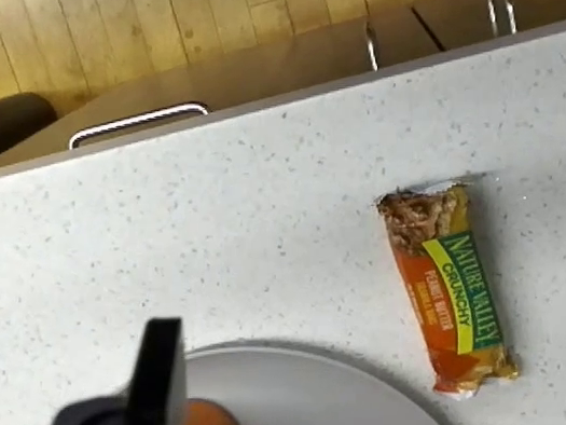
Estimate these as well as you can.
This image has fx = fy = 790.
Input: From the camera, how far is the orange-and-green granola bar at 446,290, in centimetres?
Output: 40.2 centimetres or so.
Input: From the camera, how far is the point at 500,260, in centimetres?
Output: 42.1 centimetres or so.
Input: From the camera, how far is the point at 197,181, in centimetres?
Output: 42.1 centimetres or so.
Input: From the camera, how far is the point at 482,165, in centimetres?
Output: 40.5 centimetres or so.
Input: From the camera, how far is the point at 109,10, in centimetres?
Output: 125.6 centimetres or so.
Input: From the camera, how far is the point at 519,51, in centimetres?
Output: 38.7 centimetres or so.
